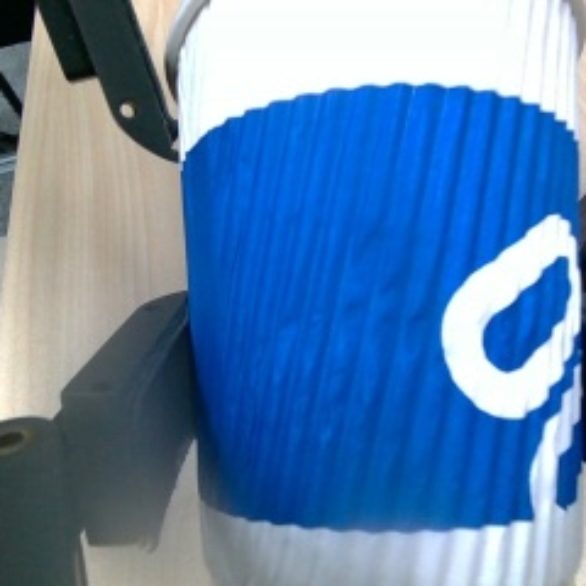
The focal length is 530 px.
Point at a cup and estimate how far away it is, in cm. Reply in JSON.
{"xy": [379, 142], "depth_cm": 5.6}
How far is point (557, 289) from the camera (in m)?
0.060
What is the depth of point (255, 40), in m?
0.062
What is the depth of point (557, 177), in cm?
6.2
